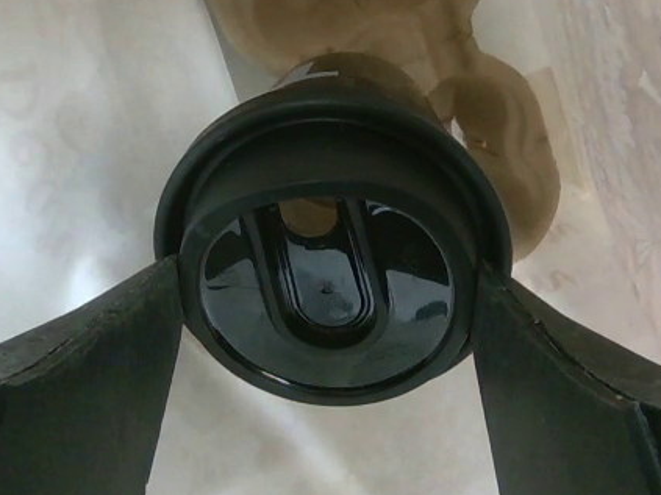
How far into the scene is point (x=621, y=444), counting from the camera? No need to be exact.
0.07 meters
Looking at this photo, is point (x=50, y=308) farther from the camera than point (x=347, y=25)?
Yes
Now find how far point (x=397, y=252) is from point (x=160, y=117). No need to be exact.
0.16 meters
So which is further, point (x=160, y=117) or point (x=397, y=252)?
Point (x=160, y=117)
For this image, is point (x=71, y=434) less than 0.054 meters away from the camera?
No
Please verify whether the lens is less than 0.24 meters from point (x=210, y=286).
Yes
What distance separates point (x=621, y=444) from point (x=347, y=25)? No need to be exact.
0.17 meters
